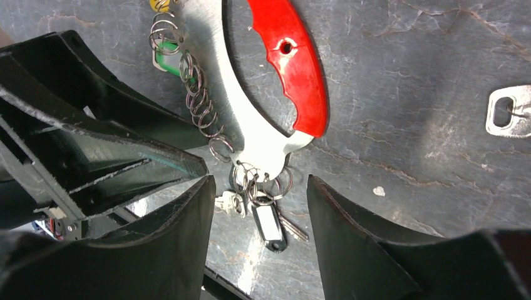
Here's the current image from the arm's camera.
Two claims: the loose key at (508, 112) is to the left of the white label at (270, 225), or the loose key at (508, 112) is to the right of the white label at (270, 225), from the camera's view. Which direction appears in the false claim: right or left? left
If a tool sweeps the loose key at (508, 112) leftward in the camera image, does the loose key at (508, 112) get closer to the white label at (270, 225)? yes
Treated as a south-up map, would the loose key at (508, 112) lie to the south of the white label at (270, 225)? yes
